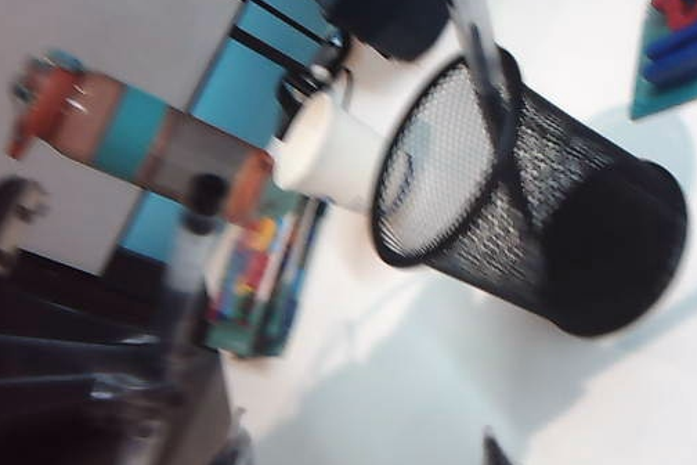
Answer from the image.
The width across the pen container at <517, 202> works out to 77 mm.
Tip to tip, the pen container at <517, 202> measures about 125 mm.
